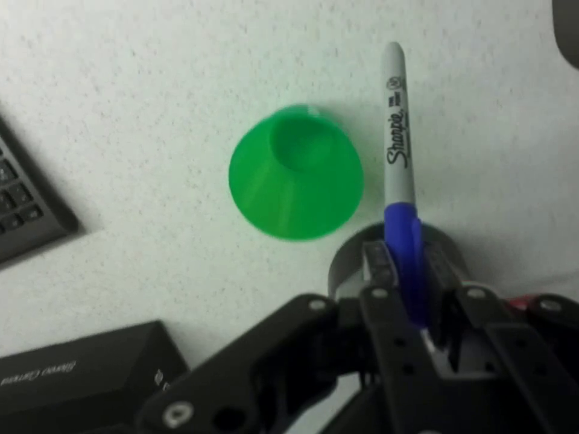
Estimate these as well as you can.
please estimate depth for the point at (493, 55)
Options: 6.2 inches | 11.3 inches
11.3 inches

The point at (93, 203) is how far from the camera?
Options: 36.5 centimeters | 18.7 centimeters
36.5 centimeters

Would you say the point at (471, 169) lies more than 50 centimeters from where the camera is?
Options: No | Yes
No

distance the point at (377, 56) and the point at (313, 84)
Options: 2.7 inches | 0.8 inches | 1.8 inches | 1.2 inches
1.8 inches

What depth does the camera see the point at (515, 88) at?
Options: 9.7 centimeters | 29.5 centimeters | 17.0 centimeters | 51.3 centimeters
29.5 centimeters

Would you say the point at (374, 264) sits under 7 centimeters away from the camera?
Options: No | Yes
No

